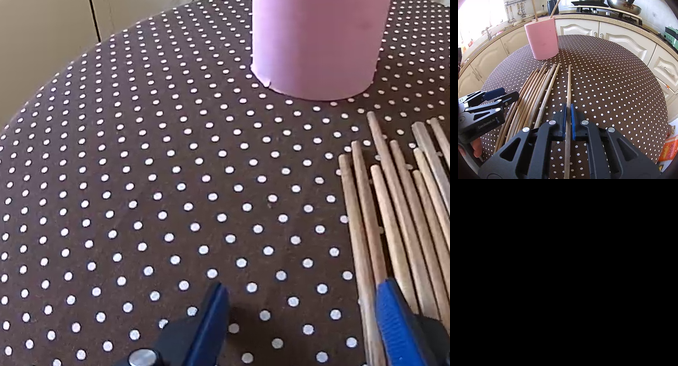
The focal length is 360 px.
depth order point (242, 12) vs the round polka-dot table @ (111, 187) - farther - Point (242, 12)
viewer distance to the pink cylindrical cup @ (318, 4) - 162 mm
point (71, 259) camera range - 149 mm
direct distance the pink cylindrical cup @ (318, 4)–the round polka-dot table @ (111, 187) - 137 mm
relative depth point (236, 38) wrt point (220, 127) - 68 mm
point (177, 32) z distance from camera - 278 mm
camera range to point (100, 104) - 221 mm
sensor-to-point (34, 361) distance - 119 mm
